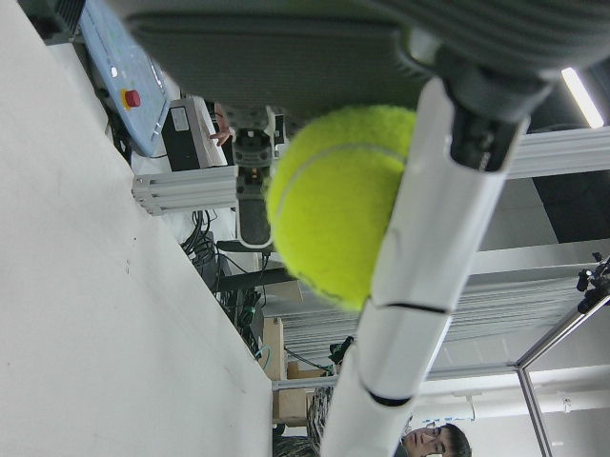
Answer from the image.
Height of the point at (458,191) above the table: 304 millimetres
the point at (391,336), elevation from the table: 290 millimetres
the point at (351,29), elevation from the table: 286 millimetres
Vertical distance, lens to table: 278 millimetres
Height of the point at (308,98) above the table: 276 millimetres
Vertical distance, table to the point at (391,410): 289 millimetres
